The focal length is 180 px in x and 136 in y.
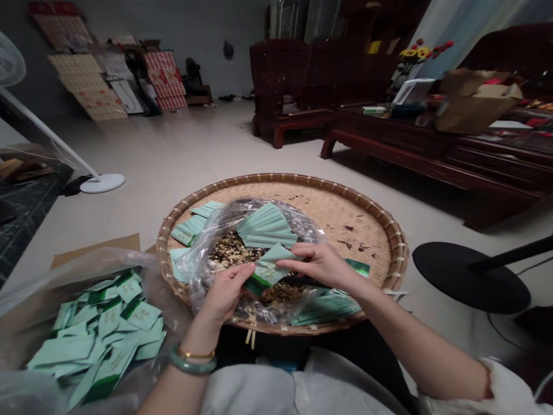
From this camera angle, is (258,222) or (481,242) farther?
(481,242)

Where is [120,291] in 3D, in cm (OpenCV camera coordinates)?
(-47.1, 33.8, 47.8)

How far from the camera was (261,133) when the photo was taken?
2286 millimetres

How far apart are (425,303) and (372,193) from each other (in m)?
1.028

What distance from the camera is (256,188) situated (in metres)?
0.776

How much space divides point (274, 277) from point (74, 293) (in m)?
0.725

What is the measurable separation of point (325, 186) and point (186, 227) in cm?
54.7

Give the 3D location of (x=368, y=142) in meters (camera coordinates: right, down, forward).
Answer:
(0.687, -0.656, 1.493)

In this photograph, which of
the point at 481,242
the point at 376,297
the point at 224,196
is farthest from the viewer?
the point at 481,242

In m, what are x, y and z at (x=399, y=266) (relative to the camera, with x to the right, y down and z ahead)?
(0.265, 0.171, 0.439)

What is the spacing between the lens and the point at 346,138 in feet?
5.362

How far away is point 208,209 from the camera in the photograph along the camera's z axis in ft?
2.110

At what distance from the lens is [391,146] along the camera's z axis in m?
1.377

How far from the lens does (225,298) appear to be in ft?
0.847

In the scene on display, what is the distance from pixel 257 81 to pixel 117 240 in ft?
7.845

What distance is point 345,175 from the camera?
1708 mm

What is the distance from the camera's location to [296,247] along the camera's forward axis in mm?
300

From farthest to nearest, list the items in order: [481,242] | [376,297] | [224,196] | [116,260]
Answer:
1. [481,242]
2. [224,196]
3. [116,260]
4. [376,297]

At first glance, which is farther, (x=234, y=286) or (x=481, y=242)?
(x=481, y=242)

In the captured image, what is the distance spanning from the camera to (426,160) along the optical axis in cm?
125.9

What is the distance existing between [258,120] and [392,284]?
2.403 m

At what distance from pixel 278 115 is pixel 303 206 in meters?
1.609

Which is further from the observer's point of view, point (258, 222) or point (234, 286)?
point (258, 222)
